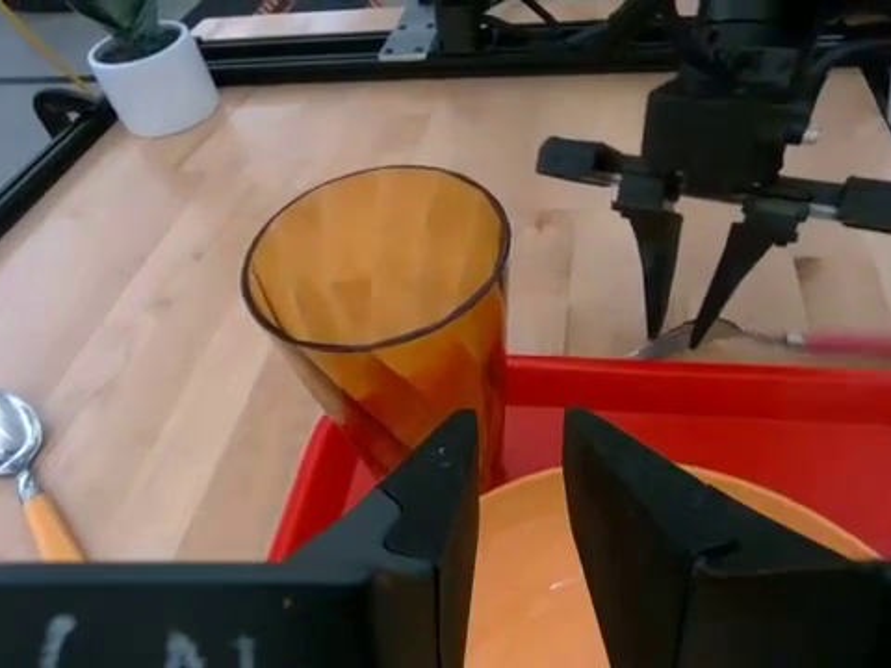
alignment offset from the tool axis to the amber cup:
left by 47 mm, up by 2 mm
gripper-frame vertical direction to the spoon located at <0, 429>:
down
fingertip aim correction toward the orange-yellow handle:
left by 226 mm, down by 155 mm
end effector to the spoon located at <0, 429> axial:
212 mm
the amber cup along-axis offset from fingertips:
143 mm
